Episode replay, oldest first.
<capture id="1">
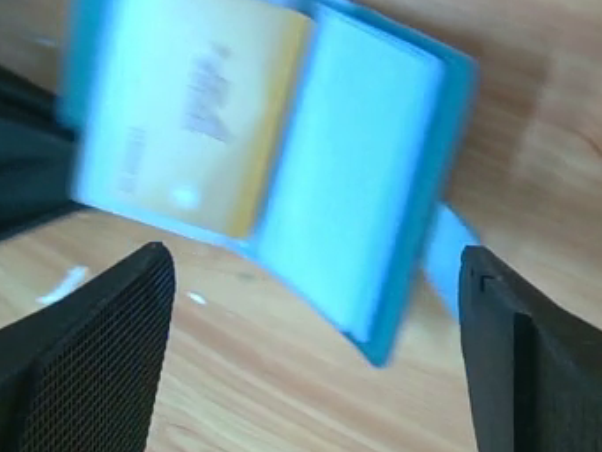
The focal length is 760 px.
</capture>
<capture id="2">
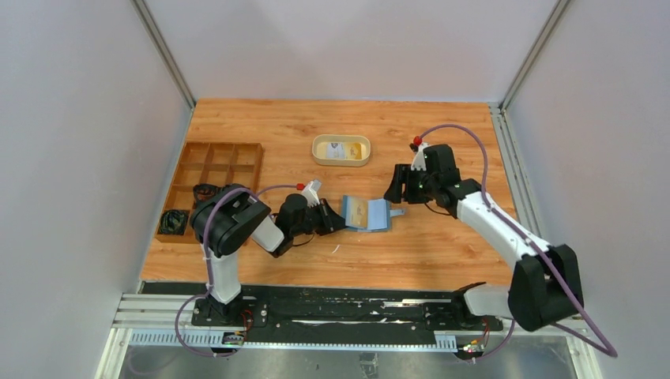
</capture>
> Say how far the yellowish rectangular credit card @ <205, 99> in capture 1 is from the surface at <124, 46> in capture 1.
around 32 millimetres
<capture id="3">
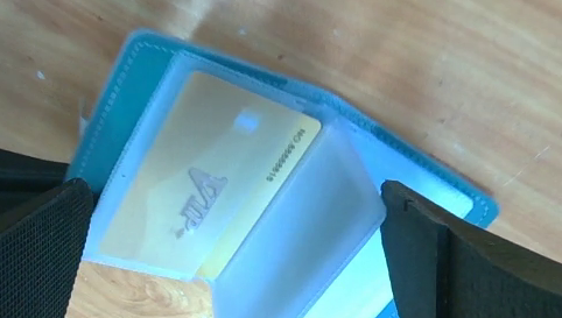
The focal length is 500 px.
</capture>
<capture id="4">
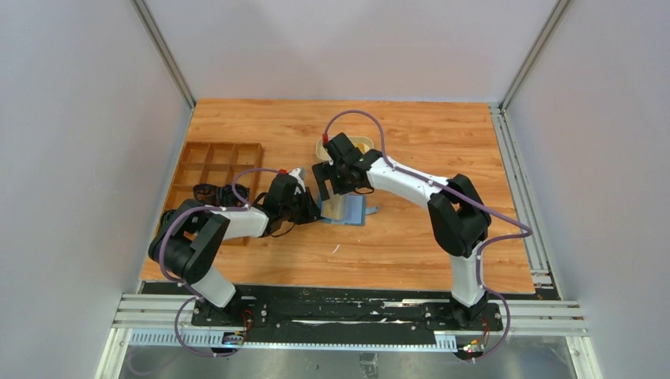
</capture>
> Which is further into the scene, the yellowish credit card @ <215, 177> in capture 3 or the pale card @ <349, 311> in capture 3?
the pale card
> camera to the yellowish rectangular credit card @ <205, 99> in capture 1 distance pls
around 259 millimetres
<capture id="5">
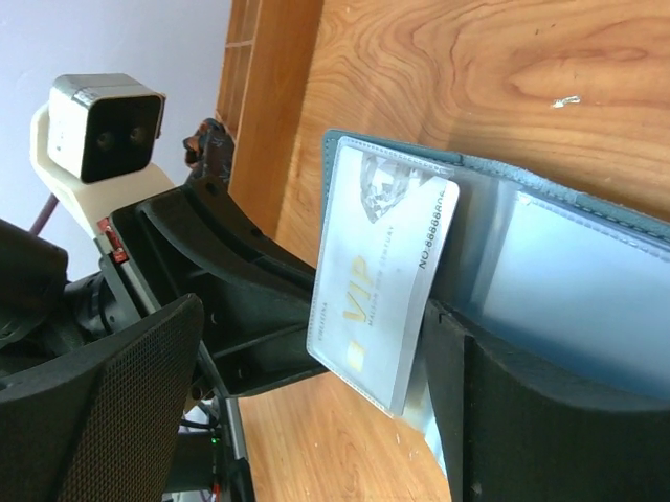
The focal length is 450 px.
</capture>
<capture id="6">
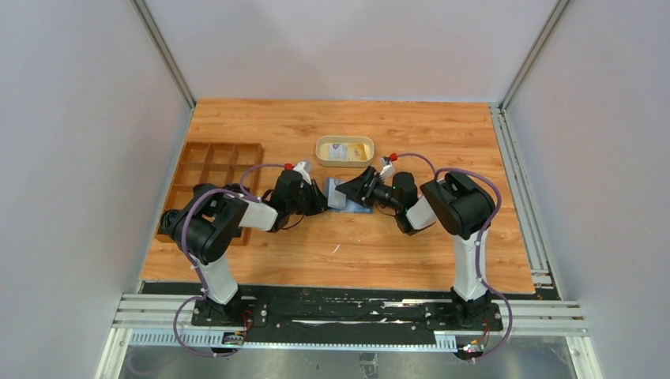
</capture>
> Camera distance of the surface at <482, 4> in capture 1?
around 233 millimetres
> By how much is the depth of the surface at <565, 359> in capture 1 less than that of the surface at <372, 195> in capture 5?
68 millimetres
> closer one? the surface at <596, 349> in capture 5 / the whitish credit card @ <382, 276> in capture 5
the surface at <596, 349> in capture 5
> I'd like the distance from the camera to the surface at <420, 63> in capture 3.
around 186 millimetres
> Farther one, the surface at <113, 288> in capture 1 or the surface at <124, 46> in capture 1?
the surface at <124, 46> in capture 1
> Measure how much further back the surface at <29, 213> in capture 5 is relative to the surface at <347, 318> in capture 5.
around 467 millimetres
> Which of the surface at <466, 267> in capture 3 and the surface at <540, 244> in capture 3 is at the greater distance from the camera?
the surface at <540, 244> in capture 3
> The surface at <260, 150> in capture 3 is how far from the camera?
around 182 millimetres
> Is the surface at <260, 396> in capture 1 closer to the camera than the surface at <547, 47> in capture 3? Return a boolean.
false
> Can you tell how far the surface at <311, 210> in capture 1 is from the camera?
around 255 millimetres
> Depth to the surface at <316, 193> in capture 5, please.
around 326 millimetres
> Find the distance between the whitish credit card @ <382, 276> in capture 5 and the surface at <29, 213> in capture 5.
around 673 millimetres
